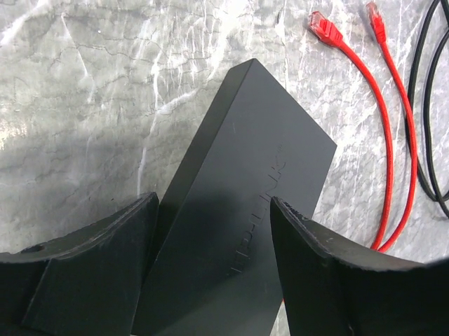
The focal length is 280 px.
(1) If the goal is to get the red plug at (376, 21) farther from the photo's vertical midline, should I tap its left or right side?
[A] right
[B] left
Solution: B
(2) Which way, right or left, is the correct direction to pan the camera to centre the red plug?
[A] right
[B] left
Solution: A
